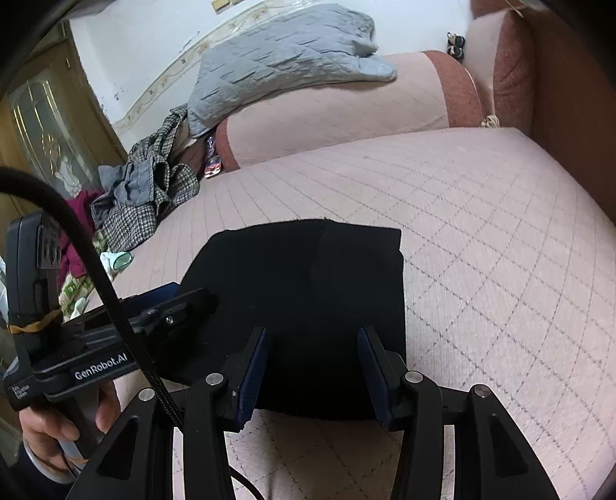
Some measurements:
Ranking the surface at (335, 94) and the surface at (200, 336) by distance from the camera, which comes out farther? The surface at (335, 94).
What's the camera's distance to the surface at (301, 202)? Around 34.1 centimeters.
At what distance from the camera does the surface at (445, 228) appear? Around 20.4 centimeters.
